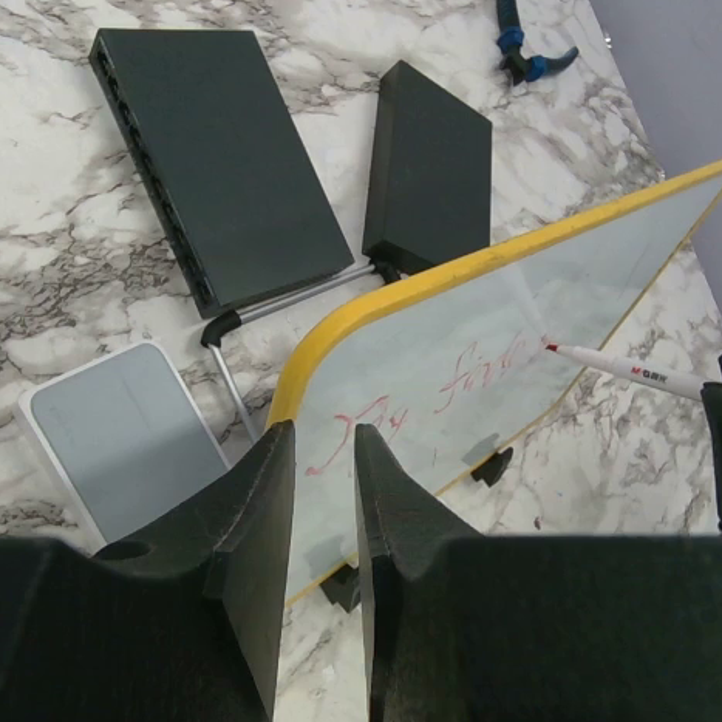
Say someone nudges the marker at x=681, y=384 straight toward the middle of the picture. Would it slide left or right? left
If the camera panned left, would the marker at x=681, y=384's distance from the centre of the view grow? yes
